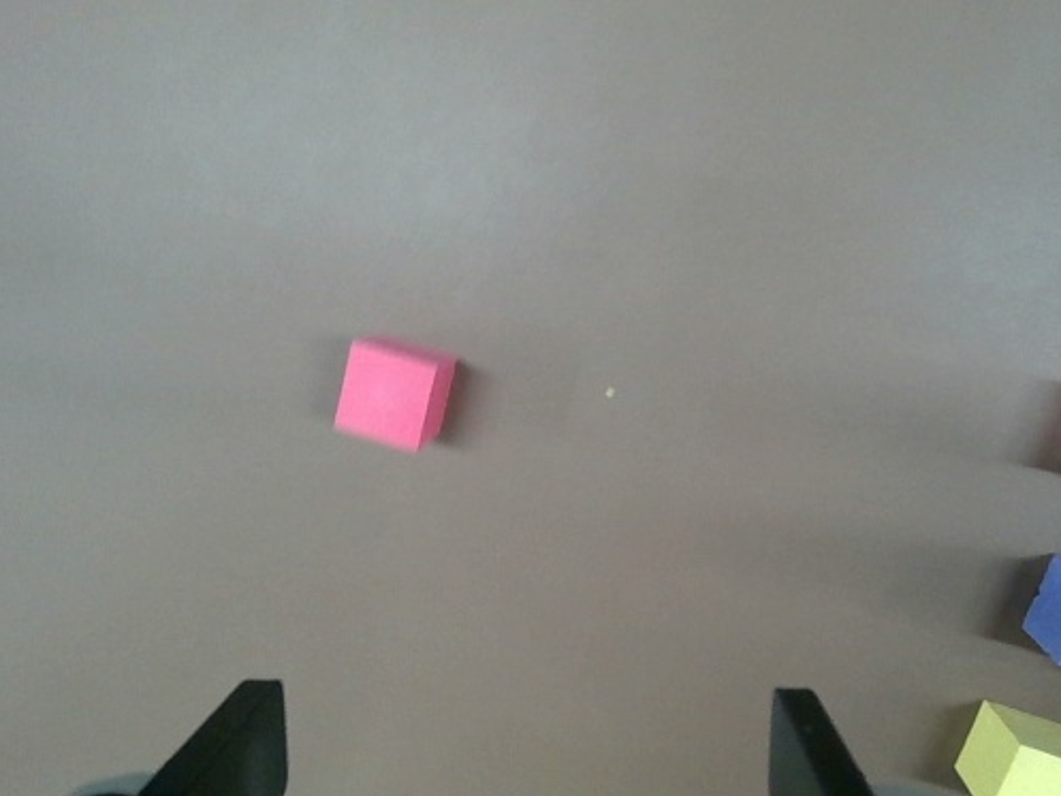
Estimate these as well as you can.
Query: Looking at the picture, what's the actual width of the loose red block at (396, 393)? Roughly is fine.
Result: Probably around 7 cm.
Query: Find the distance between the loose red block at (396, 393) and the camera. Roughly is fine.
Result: Estimated at 55 cm.
